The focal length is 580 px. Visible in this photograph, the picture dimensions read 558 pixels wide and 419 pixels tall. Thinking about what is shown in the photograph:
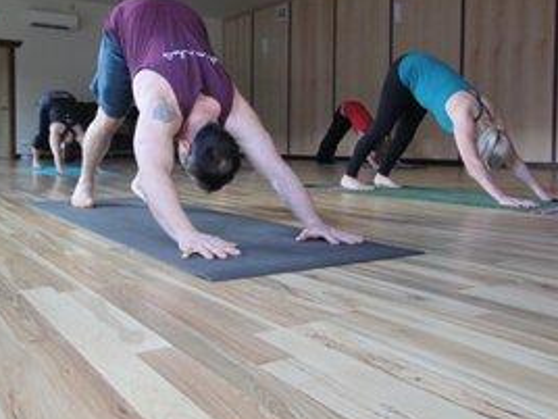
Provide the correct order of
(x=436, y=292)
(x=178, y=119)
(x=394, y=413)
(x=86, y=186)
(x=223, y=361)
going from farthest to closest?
1. (x=86, y=186)
2. (x=178, y=119)
3. (x=436, y=292)
4. (x=223, y=361)
5. (x=394, y=413)

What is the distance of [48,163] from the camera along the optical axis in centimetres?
649

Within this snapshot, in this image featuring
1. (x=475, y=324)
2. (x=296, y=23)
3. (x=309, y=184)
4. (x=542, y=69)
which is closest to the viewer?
(x=475, y=324)

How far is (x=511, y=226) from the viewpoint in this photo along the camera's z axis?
2184 mm

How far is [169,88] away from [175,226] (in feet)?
1.40

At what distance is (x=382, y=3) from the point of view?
24.8 feet

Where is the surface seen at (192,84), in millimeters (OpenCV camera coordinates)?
(-260, -373, 1671)

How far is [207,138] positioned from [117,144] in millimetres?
7702

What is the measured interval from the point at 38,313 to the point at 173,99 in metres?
0.81

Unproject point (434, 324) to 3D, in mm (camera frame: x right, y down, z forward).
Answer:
(252, 186, 1019)

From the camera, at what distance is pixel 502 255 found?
163 cm

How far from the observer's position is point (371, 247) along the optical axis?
64.6 inches

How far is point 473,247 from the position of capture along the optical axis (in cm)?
175

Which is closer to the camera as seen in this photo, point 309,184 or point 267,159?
point 267,159

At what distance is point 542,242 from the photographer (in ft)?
6.03

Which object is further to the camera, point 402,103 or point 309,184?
point 309,184

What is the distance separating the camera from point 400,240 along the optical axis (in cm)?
184

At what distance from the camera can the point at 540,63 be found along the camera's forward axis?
608 cm

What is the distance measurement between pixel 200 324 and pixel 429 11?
685cm

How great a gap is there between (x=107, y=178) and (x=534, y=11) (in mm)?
4625

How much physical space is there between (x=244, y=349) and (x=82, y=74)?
8.95m

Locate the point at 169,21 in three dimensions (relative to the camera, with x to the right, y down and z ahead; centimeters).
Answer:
(-39, -67, 197)
